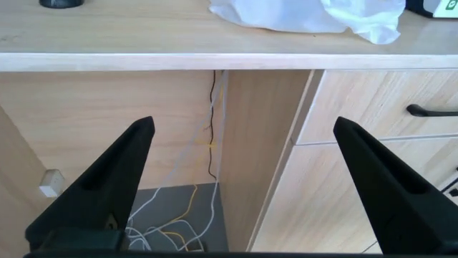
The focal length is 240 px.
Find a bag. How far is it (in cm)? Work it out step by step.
Pixel: (313, 16)
Opposite edges: (231, 22), (397, 22)
Apparent size = 397 − 231 = 166 px
Real size ≈ 22.2 cm
Depth = focal length × real size / apparent size = 240 × 22.2 / 166 = 32.1 cm
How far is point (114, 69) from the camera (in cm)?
20.8
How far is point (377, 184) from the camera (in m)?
0.096
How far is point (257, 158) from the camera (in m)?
0.548
